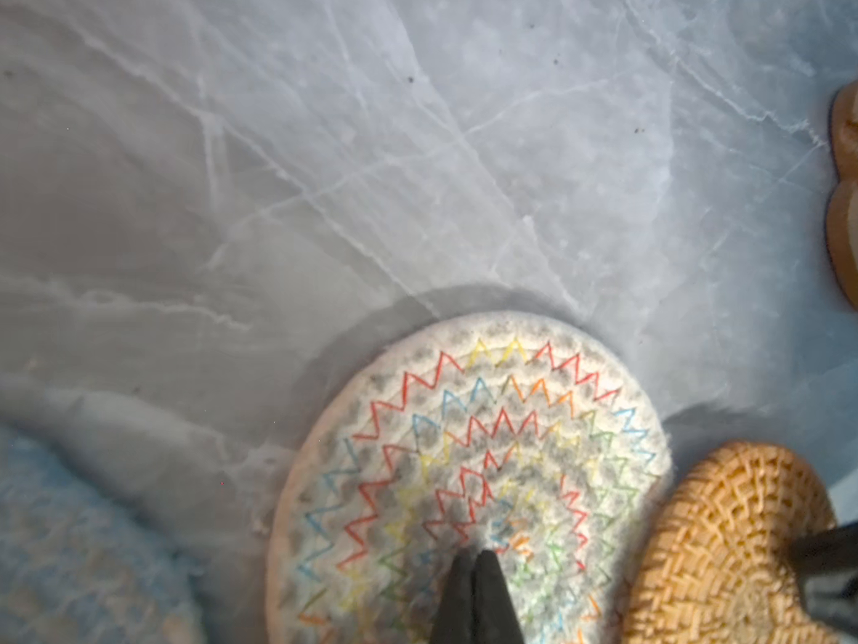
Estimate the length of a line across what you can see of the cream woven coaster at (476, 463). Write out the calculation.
Real span ≈ 9.8 cm
Edges: (276, 513), (655, 513)
Span in pixels = 655 − 276 = 379 px
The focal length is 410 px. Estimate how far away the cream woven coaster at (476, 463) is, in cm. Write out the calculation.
Distance from the camera = focal length × real span ÷ span in pixels = 410 × 9.8 ÷ 379 = 10.6 cm
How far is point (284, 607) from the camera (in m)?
0.09
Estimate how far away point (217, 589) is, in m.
0.09
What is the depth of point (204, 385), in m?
0.09
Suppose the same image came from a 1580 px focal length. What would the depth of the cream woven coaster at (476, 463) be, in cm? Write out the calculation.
Distance from the camera = focal length × real span ÷ span in pixels = 1580 × 9.8 ÷ 379 = 40.9 cm
